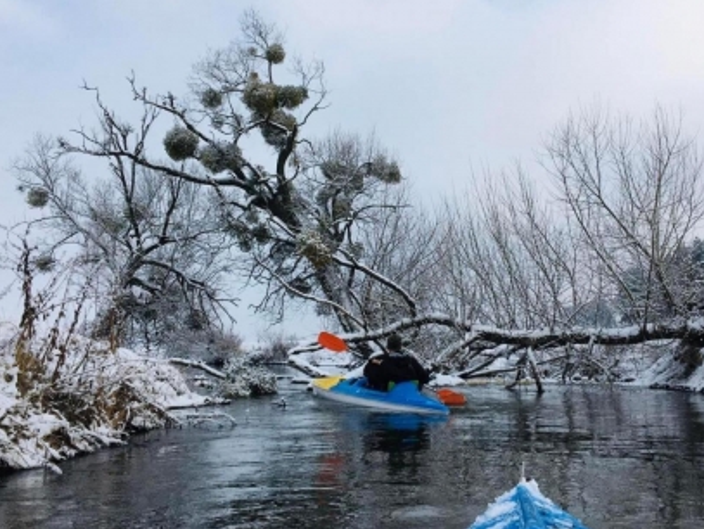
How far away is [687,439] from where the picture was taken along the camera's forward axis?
30.1 feet

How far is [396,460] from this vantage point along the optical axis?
7.99 m

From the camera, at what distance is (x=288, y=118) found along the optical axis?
20418 millimetres

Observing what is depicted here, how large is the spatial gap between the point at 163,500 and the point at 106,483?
3.51 feet

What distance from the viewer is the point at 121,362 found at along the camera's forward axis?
9817 millimetres

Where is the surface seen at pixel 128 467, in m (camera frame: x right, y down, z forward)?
(-2.21, 2.02, 7.76)

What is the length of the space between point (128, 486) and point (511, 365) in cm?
1534

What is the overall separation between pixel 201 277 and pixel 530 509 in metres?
21.0

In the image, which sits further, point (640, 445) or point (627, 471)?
point (640, 445)

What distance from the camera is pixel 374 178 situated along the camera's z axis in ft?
74.4

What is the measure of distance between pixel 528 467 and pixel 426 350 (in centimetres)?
1381

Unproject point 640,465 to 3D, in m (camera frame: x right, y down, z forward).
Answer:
(2.84, 1.98, 7.35)

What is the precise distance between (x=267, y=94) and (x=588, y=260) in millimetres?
9129

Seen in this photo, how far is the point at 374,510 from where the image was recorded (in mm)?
5581

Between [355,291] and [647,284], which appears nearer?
[647,284]

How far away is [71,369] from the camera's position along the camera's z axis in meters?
8.80

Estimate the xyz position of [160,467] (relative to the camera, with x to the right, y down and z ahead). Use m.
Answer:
(-1.89, 2.01, 7.70)

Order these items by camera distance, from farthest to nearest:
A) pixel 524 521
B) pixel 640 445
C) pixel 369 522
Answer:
pixel 640 445
pixel 369 522
pixel 524 521

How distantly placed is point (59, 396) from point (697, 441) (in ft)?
24.6

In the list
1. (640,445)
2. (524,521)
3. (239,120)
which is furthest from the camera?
(239,120)

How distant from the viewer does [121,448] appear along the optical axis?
9253 millimetres

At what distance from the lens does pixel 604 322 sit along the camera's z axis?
1852cm

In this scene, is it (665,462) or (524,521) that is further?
(665,462)
